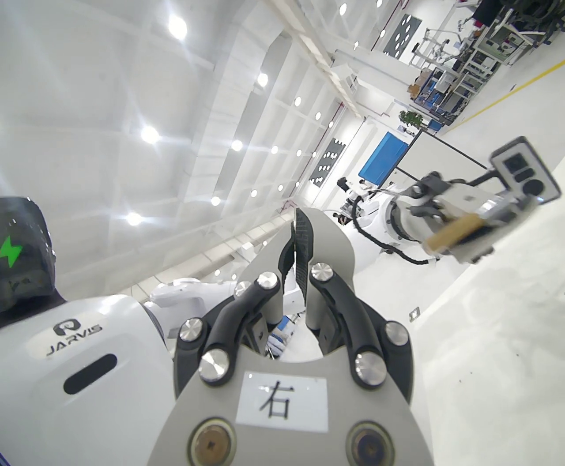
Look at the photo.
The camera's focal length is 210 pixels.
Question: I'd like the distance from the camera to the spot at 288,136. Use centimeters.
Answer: About 577.0 cm from the camera.

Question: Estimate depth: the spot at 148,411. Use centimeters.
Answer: 29.9 cm from the camera.

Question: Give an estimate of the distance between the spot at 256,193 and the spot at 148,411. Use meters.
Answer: Roughly 5.862 m.

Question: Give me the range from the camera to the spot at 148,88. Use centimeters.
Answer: Roughly 258.8 cm.

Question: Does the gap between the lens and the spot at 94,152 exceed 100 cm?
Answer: yes

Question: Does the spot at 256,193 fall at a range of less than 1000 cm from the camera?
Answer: yes

